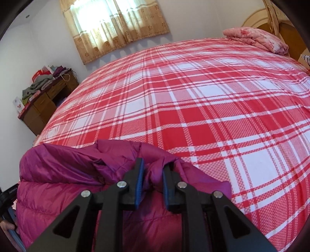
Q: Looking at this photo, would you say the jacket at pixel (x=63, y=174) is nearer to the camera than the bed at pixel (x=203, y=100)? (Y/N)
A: Y
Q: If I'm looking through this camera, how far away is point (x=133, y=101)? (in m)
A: 0.259 metres
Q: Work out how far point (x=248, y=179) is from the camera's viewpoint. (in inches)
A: 3.4 inches
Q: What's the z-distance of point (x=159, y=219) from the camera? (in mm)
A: 87 millimetres
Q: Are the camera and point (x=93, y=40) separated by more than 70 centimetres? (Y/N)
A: Y
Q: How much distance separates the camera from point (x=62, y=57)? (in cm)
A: 142.0 centimetres
